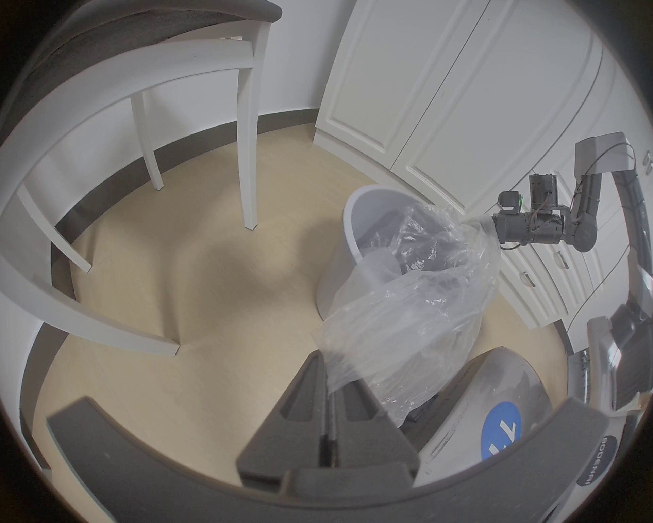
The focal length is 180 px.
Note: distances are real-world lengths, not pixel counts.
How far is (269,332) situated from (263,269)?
140mm

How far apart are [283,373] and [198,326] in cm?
18.9

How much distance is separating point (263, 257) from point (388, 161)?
601 millimetres

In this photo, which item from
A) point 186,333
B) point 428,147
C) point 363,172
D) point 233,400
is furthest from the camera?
point 363,172

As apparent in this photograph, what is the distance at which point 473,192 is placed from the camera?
0.498 m

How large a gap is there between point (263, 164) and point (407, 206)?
555mm

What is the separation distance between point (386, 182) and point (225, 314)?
751 millimetres

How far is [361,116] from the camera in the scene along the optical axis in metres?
0.560

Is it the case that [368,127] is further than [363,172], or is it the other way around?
[363,172]

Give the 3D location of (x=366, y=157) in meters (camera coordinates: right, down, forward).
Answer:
(0.172, -0.446, 0.674)

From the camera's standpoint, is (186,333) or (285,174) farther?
(285,174)

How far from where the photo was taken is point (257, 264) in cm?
39.0

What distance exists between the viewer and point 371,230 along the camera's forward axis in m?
0.305

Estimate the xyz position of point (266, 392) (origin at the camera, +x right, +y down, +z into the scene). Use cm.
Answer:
(-10.9, 23.9, 26.8)

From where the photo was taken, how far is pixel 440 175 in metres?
0.541

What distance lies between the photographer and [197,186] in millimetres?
453

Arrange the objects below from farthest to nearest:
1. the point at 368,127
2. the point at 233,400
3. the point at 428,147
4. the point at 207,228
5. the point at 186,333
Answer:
the point at 368,127 → the point at 428,147 → the point at 207,228 → the point at 186,333 → the point at 233,400

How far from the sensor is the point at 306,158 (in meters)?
0.682

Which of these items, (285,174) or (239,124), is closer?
(239,124)

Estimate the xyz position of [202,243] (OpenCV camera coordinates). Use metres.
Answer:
(-0.300, -0.046, 0.373)

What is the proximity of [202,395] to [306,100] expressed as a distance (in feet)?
4.099

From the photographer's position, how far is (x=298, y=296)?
1.250 ft

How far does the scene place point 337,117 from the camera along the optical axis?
610 mm
